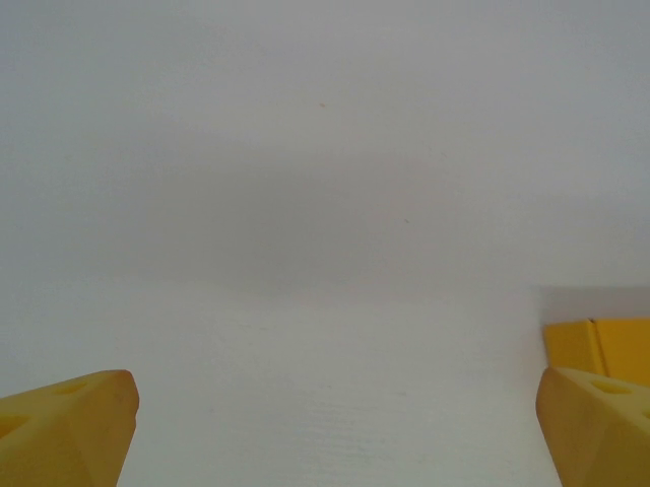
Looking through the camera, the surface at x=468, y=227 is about 28.9 cm away.
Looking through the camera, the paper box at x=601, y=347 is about 21.5 cm away.
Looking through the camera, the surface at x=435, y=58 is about 33.7 cm away.
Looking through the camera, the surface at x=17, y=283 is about 23.8 cm away.
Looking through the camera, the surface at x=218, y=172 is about 27.7 cm away.
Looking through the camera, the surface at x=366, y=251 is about 27.3 cm away.
